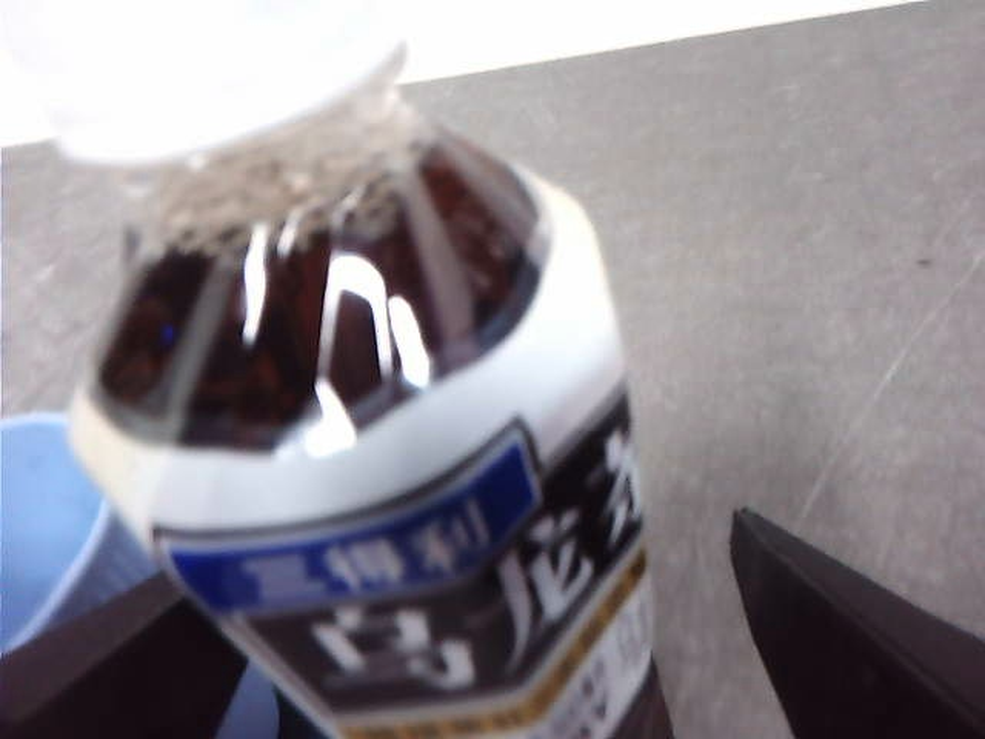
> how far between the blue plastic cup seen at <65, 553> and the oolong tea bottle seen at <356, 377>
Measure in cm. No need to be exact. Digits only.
19
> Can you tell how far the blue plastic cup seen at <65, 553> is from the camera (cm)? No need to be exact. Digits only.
20
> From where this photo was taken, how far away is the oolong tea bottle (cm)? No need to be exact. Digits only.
6
